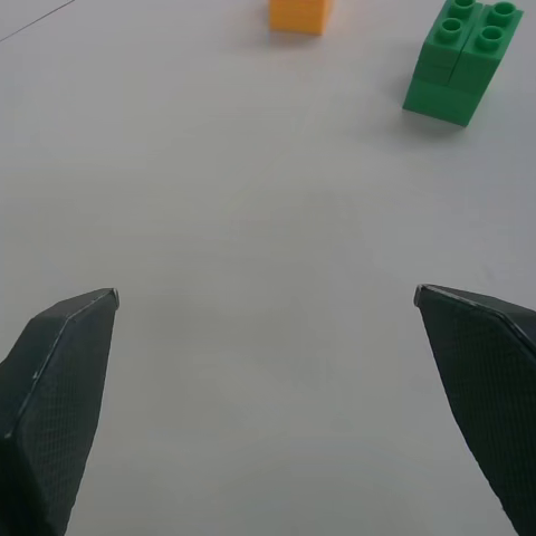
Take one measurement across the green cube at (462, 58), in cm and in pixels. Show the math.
Real size ≈ 3.1 cm
Endpoints: (426, 40), (494, 74)
Size in the image = √((494 − 426)² + (74 − 40)²) = 76 px
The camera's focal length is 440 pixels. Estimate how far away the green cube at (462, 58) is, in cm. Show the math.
Distance = focal length × real size / size in the image = 440 × 3.1 / 76 = 17.9 cm
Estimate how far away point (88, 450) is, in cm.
7.9
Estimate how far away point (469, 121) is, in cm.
19.7
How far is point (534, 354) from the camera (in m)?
0.065
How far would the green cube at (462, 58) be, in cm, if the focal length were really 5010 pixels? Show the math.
Distance = focal length × real size / size in the image = 5010 × 3.1 / 76 = 204.4 cm
